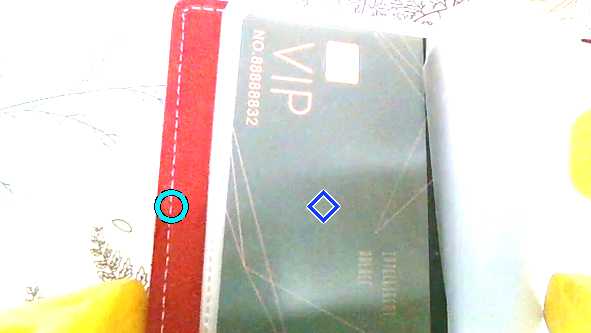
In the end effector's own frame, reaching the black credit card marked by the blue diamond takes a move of 5 millimeters to the left, 16 millimeters up and 12 millimeters forward.
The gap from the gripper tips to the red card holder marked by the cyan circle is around 45 millimeters.
